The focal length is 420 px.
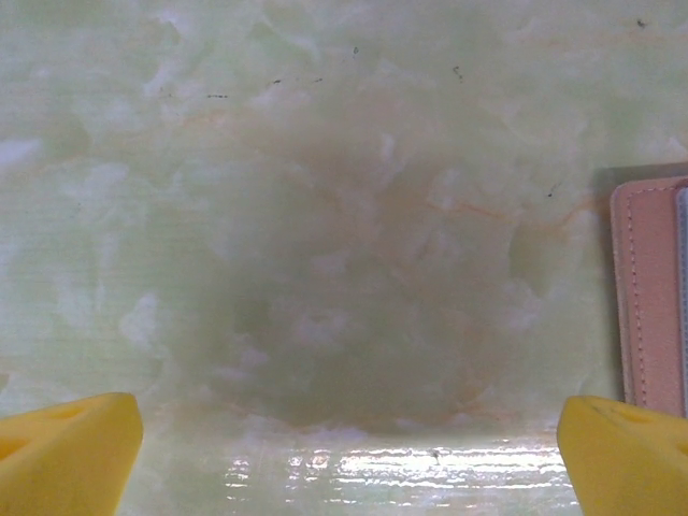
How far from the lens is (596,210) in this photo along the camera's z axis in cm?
11.8

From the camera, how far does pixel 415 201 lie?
118mm

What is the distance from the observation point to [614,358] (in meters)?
0.119

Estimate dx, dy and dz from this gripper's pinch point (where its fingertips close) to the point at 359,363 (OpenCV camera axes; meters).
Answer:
(0.003, 0.000, 0.024)

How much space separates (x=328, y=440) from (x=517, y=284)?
69mm

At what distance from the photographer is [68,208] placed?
118 millimetres

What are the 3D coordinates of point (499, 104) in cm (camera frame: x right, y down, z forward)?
(4.3, -4.3, 11.8)

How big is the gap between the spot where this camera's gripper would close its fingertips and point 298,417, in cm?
3.2

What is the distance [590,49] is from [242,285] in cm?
11.8

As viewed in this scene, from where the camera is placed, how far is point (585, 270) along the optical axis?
0.388 ft

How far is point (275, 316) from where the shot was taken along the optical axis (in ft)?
0.389

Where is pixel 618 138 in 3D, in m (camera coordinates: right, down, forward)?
(0.077, -0.034, 0.118)

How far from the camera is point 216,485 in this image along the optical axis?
0.120 meters

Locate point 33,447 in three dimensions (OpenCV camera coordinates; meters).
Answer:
(-0.049, 0.030, 0.066)

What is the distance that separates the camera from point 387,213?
0.388 ft

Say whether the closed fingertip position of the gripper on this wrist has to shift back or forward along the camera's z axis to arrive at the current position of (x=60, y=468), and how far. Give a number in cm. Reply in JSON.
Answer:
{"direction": "back", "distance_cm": 2.5}

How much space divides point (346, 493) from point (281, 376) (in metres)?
0.039

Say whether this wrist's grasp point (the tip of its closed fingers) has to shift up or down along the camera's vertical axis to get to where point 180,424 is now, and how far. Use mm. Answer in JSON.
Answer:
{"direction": "down", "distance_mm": 17}

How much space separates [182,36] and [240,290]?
73mm

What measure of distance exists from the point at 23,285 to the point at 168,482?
0.228 ft

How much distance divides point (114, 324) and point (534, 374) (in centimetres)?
12.0

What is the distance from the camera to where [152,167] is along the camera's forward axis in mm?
118
